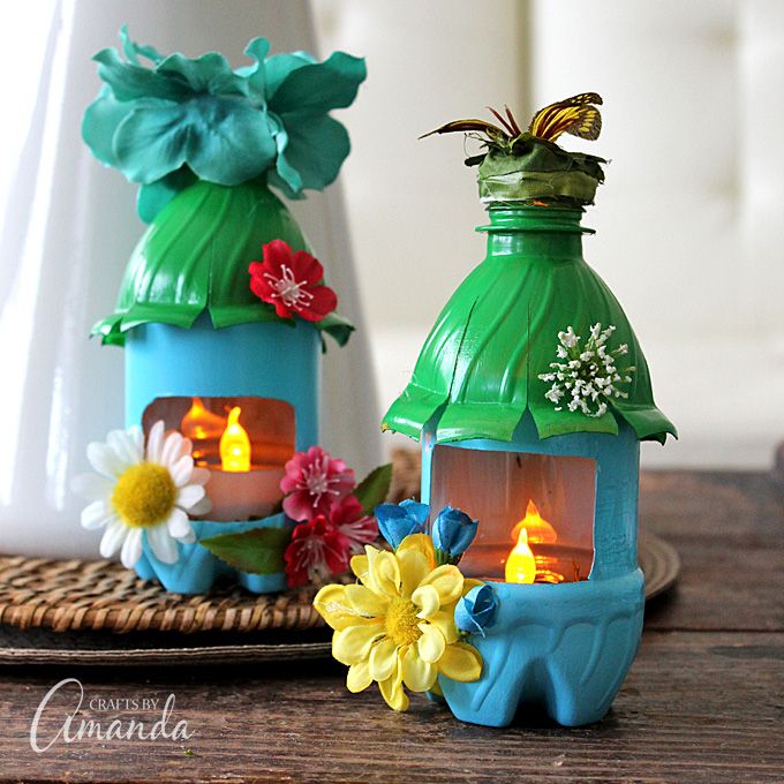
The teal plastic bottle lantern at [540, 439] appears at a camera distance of forty-eight centimetres.
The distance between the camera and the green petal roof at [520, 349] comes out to forty-nine centimetres.
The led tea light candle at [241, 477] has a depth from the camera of sixty centimetres.
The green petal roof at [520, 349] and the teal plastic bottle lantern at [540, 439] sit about three centimetres from each other.
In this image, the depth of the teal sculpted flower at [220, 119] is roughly sixty centimetres.
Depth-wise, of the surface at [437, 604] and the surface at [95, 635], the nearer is the surface at [437, 604].
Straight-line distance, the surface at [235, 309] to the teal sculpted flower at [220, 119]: seven centimetres.
